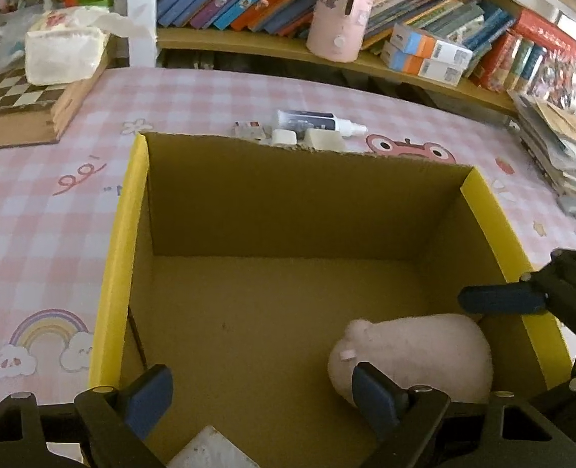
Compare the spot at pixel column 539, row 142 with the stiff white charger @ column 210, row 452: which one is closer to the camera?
I'd say the stiff white charger @ column 210, row 452.
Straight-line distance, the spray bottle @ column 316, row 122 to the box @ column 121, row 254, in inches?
I get 12.9 in.
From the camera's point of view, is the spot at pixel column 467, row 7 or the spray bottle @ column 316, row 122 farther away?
The spot at pixel column 467, row 7 is deeper.
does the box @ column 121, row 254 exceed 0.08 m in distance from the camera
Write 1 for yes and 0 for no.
1
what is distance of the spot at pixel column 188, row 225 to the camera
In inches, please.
The spot at pixel column 188, row 225 sits about 10.6 in away.
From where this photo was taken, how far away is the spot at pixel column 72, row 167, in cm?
35.3 cm from the camera.
